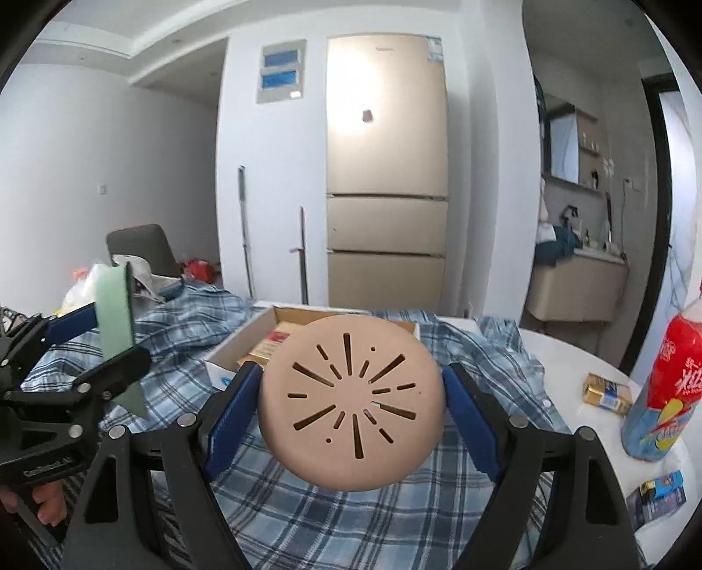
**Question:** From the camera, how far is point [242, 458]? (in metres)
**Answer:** approx. 0.204 metres

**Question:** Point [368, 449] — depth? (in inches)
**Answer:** approx. 3.5 inches

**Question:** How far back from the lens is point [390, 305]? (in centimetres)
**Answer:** approx. 123.1 centimetres

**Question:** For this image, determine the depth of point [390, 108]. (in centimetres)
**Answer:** approx. 93.3 centimetres

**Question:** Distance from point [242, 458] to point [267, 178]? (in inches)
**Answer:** approx. 67.8 inches

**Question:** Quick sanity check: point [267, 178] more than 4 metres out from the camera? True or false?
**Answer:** false

